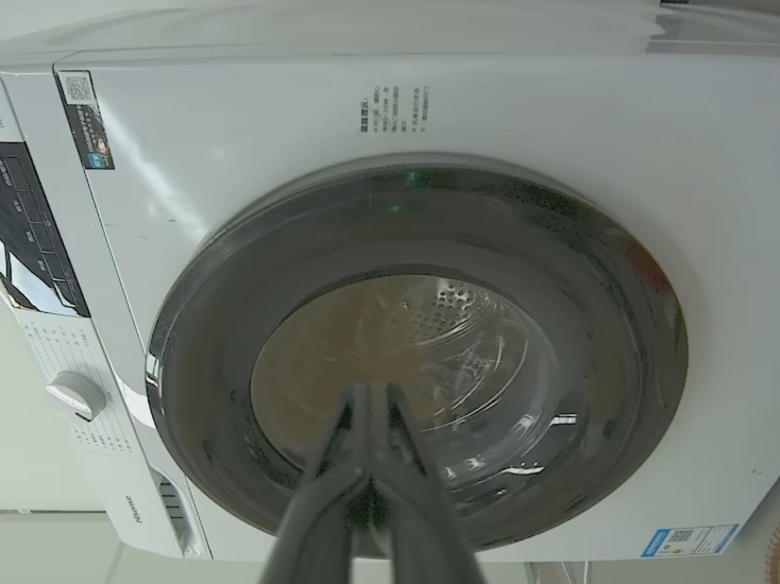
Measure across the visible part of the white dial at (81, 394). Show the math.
Actual size ≈ 5.4 cm
Opposite edges: (56, 376), (101, 410)
Apparent size = √((101 − 56)² + (410 − 376)²) = 56 px
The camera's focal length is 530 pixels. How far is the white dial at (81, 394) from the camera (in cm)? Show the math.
Distance = focal length × actual size ÷ apparent size = 530 × 5.4 ÷ 56 = 51.1 cm
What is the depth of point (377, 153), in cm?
37.8
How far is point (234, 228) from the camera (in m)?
0.37
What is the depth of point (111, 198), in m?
0.40
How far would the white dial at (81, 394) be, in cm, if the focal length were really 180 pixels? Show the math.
Distance = focal length × actual size ÷ apparent size = 180 × 5.4 ÷ 56 = 17.4 cm
